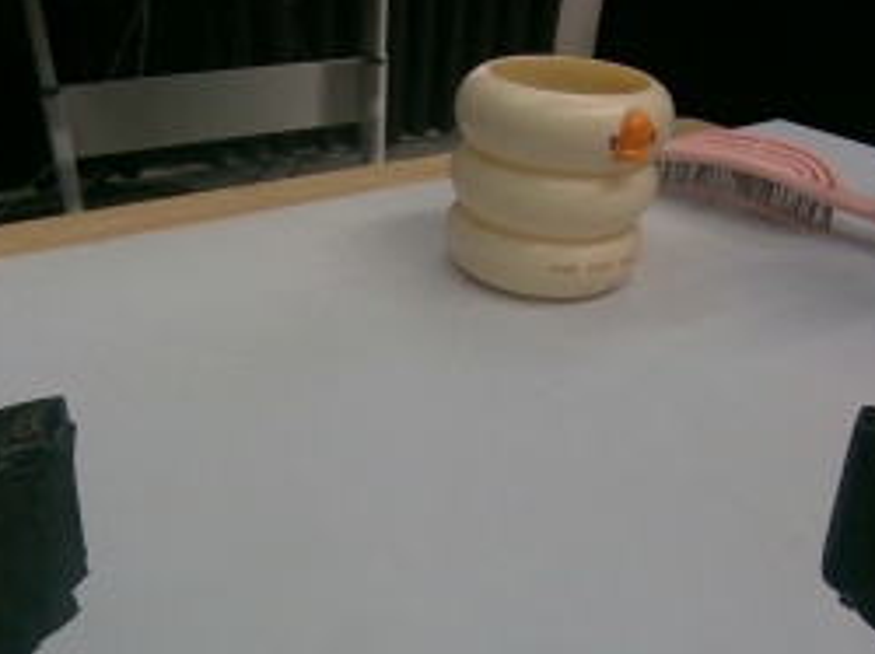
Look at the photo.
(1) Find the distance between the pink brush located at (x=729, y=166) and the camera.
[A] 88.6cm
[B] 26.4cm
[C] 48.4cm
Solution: [C]
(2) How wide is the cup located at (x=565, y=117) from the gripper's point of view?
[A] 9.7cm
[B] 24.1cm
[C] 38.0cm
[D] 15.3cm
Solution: [A]
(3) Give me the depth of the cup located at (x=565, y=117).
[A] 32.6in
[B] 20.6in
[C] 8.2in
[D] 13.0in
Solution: [D]
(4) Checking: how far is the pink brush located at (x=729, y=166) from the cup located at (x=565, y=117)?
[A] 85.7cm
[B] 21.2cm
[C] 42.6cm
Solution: [B]
